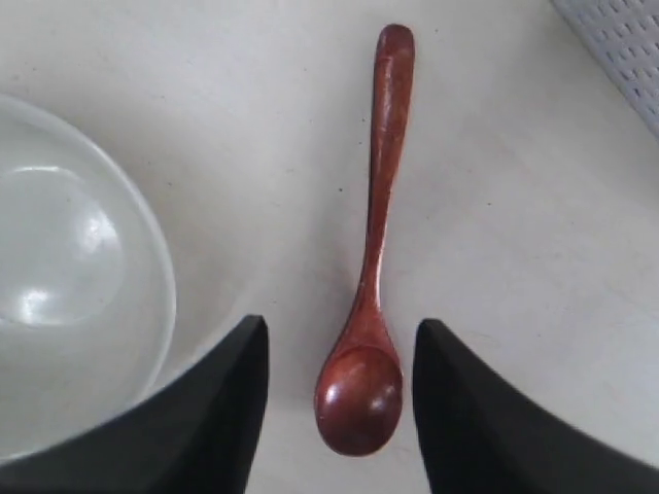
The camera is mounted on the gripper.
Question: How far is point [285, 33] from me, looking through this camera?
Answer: approximately 20.0 centimeters

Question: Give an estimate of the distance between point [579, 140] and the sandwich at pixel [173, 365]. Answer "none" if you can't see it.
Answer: none

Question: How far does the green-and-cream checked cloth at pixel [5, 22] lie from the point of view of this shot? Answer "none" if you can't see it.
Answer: none

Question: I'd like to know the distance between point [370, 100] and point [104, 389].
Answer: approximately 16.9 centimeters

